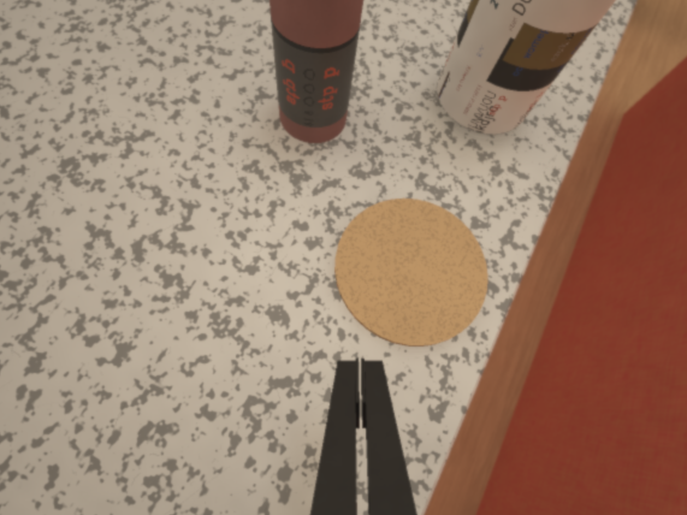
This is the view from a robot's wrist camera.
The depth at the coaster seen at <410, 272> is 21.6 cm.
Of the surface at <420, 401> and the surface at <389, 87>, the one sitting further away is the surface at <389, 87>.
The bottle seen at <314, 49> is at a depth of 18.2 cm.
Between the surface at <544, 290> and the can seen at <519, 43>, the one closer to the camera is the can seen at <519, 43>.
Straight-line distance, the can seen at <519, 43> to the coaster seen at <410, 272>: 13.0 cm.
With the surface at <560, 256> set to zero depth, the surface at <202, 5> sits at -74.3 cm.
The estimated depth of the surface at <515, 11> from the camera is 18.6 cm.
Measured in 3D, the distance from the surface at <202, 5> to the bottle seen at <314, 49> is 15.5 cm.
